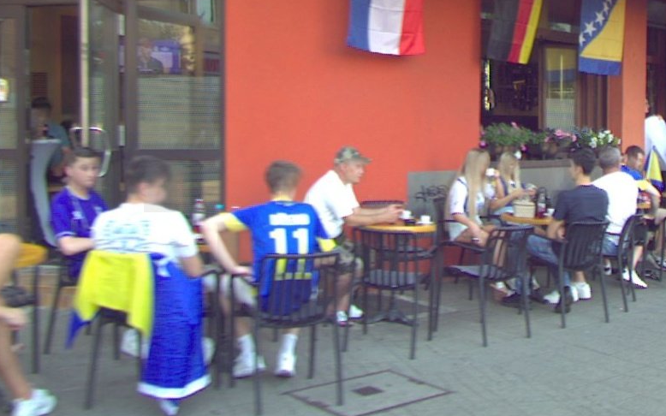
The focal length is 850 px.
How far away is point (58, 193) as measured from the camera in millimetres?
5544

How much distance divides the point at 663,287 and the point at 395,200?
3.10 metres

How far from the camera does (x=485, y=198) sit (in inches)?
307

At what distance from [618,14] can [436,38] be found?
2628 millimetres

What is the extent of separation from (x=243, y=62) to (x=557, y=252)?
2.99m

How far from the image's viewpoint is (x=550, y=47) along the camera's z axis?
10.4 metres

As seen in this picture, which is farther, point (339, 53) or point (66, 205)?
point (339, 53)

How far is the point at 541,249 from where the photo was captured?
6.77 metres

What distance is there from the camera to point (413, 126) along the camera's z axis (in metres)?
7.77

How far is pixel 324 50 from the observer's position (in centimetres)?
731

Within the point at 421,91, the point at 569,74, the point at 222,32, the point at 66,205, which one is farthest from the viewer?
the point at 569,74

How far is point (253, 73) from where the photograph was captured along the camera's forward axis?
7202 millimetres

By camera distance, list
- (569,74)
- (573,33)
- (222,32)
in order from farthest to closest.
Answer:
(569,74), (573,33), (222,32)

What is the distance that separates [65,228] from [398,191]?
328 cm

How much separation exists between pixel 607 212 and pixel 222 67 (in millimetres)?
3351

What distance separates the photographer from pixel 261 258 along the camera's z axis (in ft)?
15.3

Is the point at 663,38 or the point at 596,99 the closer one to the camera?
the point at 596,99

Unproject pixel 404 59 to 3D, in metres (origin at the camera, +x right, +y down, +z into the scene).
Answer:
(0.66, -1.31, 7.66)

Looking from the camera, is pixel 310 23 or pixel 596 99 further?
pixel 596 99

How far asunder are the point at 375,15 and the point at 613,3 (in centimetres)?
346

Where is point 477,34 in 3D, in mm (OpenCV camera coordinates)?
(1433, -1651, 8262)

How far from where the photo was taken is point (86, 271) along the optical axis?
444 centimetres

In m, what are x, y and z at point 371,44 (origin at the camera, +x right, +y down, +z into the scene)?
(0.33, -1.35, 7.19)
